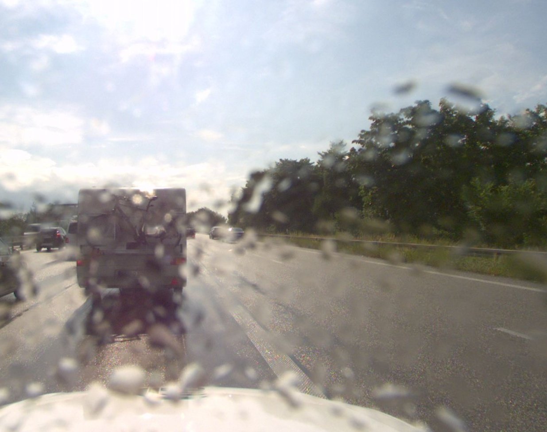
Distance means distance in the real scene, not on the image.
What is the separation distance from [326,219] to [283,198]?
1329cm

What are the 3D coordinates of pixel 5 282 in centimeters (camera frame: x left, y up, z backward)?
(514, -126, -726)

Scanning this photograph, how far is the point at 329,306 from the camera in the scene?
8.55 metres

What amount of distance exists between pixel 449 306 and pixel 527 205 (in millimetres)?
13635

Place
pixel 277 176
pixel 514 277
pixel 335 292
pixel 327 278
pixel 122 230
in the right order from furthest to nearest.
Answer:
1. pixel 277 176
2. pixel 514 277
3. pixel 327 278
4. pixel 335 292
5. pixel 122 230

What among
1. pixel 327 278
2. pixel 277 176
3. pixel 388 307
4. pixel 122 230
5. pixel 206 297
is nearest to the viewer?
pixel 122 230

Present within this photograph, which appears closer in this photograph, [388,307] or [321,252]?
[388,307]

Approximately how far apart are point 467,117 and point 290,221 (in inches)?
964

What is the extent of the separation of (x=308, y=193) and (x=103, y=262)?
39.5 m

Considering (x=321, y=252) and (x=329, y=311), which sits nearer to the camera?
(x=329, y=311)

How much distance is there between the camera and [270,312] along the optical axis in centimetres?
781

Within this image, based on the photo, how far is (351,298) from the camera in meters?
9.59

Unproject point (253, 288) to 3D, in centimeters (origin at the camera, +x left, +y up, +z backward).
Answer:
(58, -178, -1079)

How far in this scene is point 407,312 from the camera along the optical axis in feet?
27.3

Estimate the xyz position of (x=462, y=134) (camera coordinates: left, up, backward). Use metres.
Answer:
(-10.53, 4.72, -29.16)

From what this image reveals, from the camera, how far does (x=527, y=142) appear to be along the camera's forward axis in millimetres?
27979

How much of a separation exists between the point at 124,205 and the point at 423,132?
26198 mm

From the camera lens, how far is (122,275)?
310 inches

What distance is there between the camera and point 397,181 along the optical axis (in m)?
27.9

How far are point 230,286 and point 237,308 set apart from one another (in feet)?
11.1

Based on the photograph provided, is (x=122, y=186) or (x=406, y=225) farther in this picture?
(x=406, y=225)

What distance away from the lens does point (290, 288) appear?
35.1 feet

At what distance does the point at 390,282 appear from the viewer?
1261 centimetres
